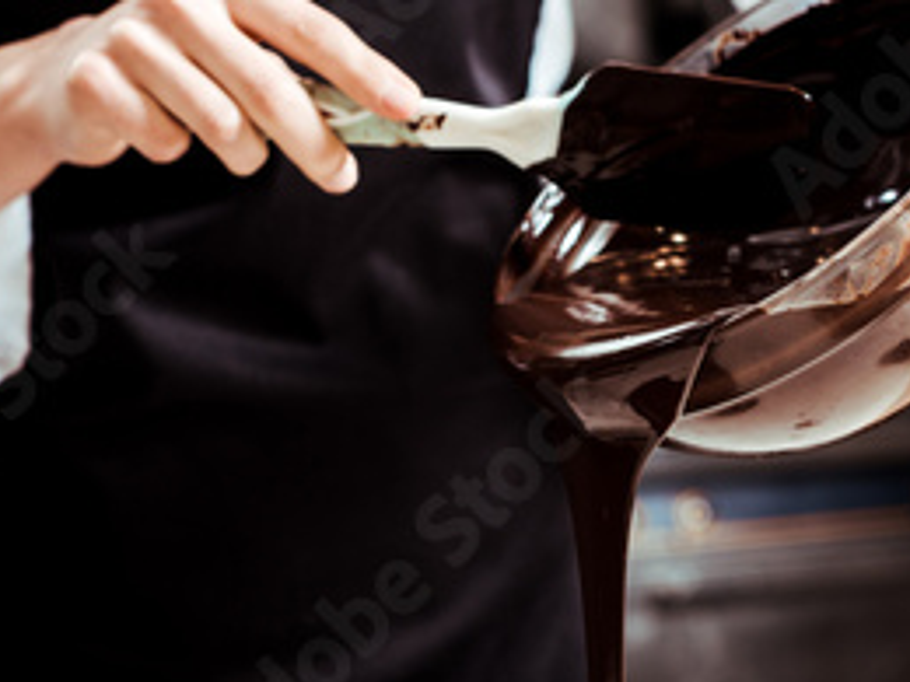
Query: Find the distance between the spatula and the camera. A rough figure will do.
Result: Around 116 cm.
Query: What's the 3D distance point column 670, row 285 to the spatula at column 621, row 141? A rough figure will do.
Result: Around 10 cm.
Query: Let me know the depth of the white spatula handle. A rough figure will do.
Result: Around 114 cm.
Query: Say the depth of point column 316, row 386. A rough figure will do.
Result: Around 150 cm.
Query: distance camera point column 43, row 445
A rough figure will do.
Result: Around 148 cm.
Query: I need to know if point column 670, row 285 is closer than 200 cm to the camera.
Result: Yes.
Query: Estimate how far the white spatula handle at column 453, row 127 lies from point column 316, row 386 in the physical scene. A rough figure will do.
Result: Around 37 cm.
